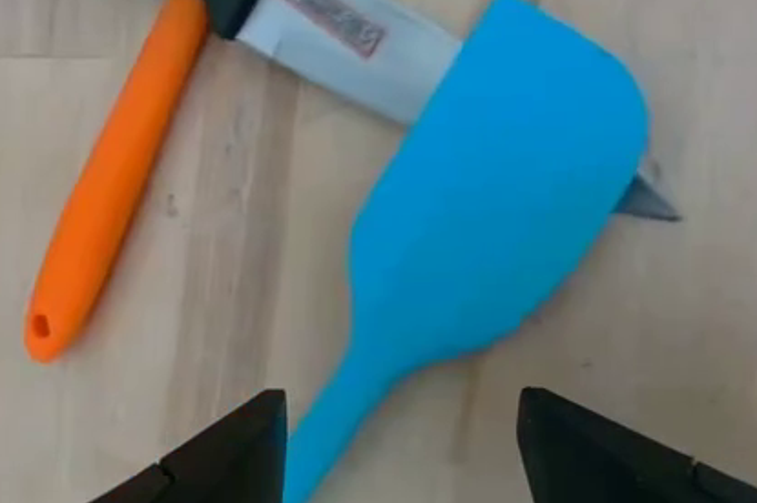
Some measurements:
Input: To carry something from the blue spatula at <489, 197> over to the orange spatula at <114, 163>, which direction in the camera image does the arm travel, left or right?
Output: Left
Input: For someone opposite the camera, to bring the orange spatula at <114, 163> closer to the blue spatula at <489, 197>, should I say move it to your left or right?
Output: Left
